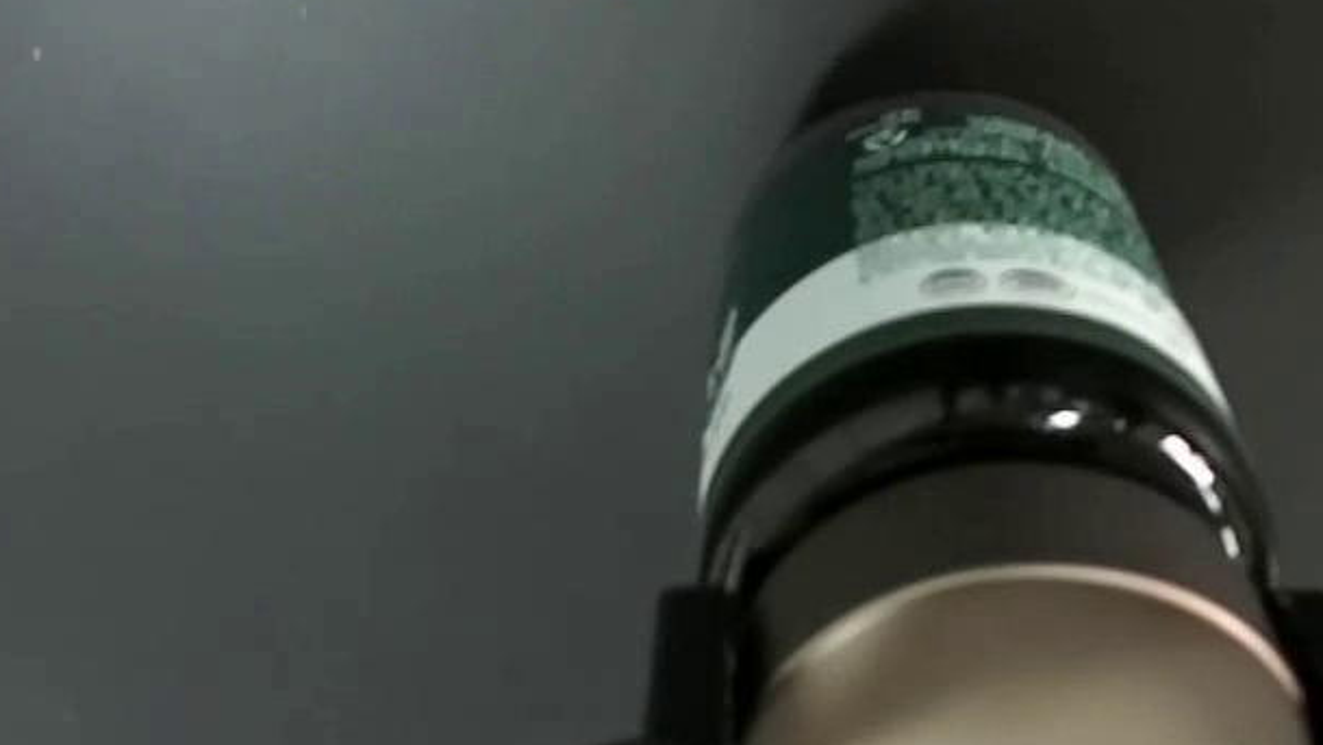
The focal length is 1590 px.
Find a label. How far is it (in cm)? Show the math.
Pixel: (941, 220)
Edge pixels: (725, 316), (1149, 245)
Apparent size = √((1149 − 725)² + (316 − 245)²) = 430 px
Physical size ≈ 5.8 cm
Distance = focal length × physical size ÷ apparent size = 1590 × 5.8 ÷ 430 = 21.4 cm
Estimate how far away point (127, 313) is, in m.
0.29
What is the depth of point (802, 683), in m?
0.15
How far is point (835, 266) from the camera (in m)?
0.20
